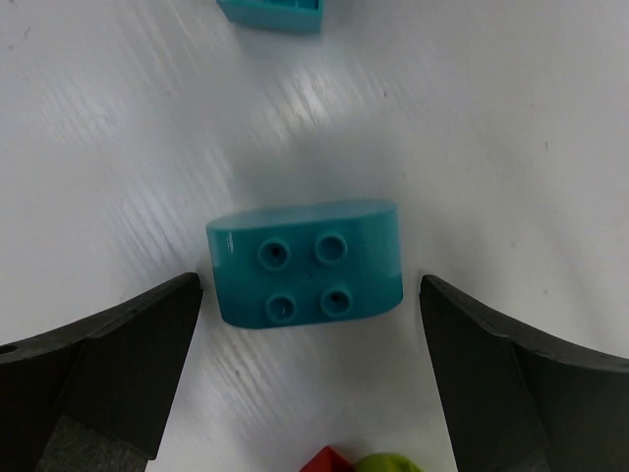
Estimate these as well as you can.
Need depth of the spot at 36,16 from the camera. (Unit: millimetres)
130 mm.
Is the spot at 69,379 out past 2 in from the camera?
Yes.
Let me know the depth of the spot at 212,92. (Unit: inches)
5.4 in.
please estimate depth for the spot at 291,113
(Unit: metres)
0.139 m.
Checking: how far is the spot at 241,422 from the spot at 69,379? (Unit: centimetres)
10.5 cm.
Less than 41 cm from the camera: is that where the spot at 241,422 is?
Yes.
